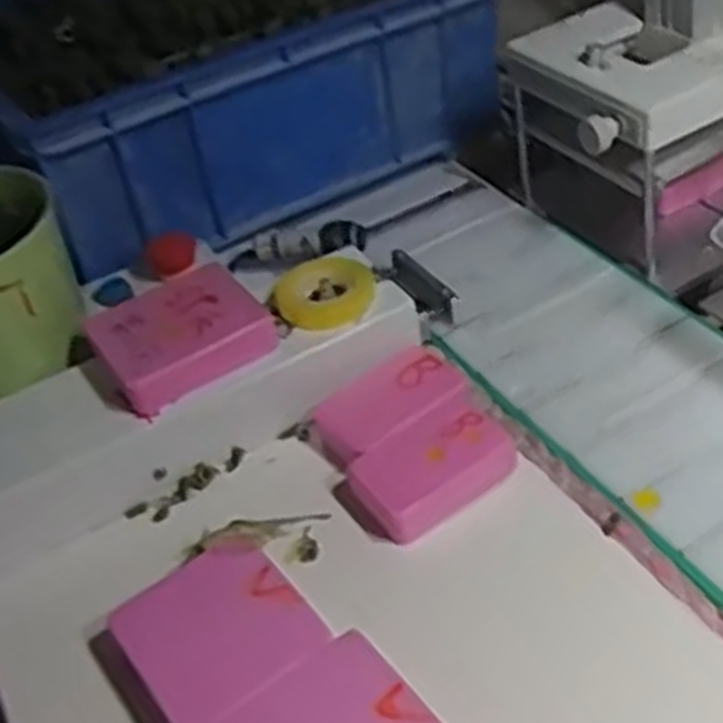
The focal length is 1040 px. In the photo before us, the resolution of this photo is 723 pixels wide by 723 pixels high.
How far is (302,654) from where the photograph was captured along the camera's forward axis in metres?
0.42

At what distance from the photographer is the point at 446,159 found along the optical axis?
2.488ft

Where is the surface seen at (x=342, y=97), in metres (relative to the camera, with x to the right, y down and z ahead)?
(-0.012, -0.175, 0.686)

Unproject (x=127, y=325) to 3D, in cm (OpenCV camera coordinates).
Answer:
(-11.7, -1.9, 53.7)

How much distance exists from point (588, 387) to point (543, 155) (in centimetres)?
23.2

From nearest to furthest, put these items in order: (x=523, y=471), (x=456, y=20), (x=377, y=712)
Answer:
(x=377, y=712) < (x=523, y=471) < (x=456, y=20)

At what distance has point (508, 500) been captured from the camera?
19.08 inches

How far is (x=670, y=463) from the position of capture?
47.2 centimetres

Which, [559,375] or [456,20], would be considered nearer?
[559,375]

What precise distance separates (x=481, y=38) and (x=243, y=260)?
234mm

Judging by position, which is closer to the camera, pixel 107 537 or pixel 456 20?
pixel 107 537

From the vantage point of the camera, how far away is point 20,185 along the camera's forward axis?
571 mm

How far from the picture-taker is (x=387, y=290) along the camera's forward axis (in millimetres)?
555

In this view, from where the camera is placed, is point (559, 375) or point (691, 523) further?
point (559, 375)

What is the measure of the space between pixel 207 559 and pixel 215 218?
0.29 m

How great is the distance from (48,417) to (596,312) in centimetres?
28.7

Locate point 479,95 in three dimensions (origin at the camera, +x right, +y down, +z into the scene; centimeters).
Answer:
(8.7, -19.5, 74.9)

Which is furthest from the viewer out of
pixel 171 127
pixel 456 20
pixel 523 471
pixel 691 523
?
pixel 456 20

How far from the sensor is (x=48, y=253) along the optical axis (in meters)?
0.51

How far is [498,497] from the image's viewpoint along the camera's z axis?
487mm

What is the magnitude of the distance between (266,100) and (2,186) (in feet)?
0.56

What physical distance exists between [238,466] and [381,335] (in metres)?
0.10

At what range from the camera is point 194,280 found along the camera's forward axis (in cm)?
54.4
